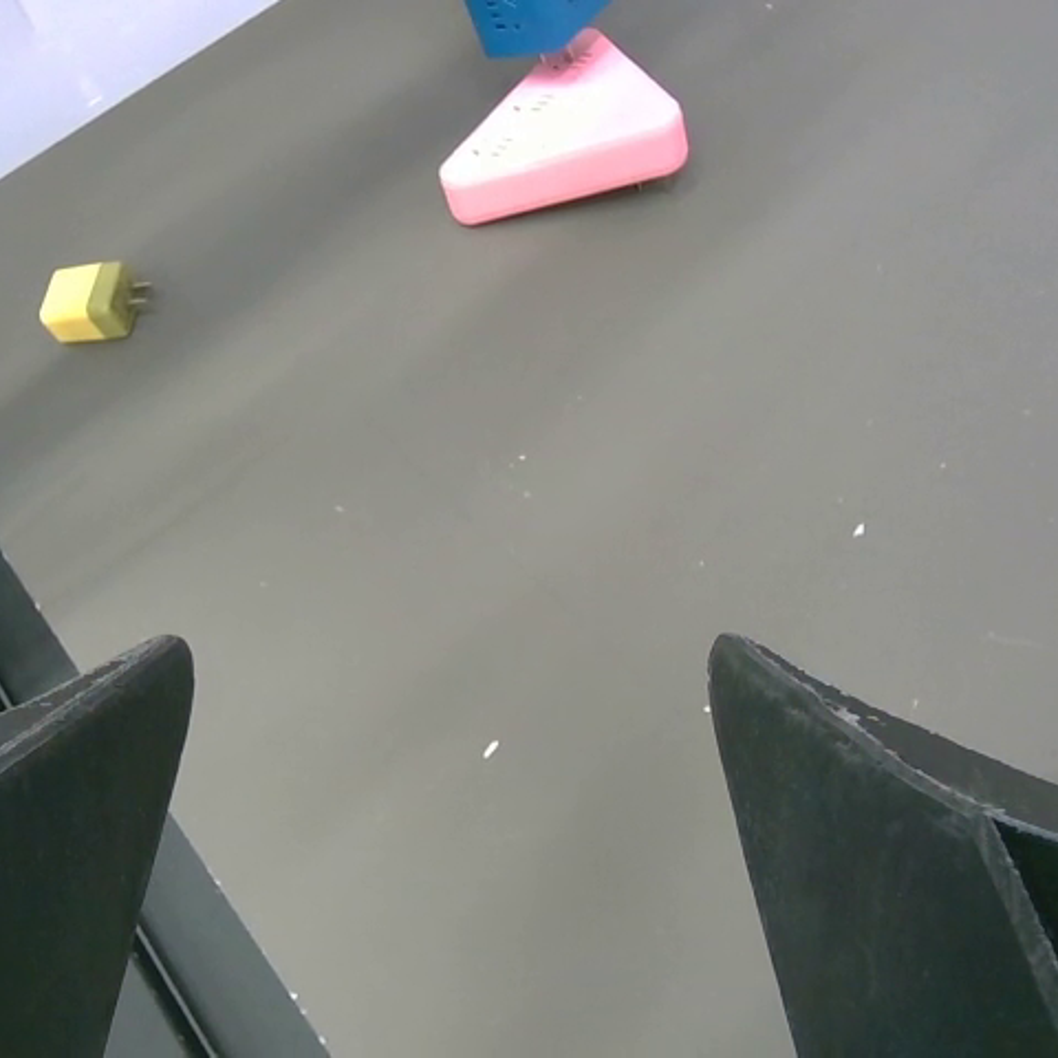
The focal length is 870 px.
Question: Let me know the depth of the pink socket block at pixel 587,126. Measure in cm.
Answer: about 47 cm

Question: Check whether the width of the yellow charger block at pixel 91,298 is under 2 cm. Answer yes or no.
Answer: no

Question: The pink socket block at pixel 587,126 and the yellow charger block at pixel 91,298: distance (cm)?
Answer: about 29 cm

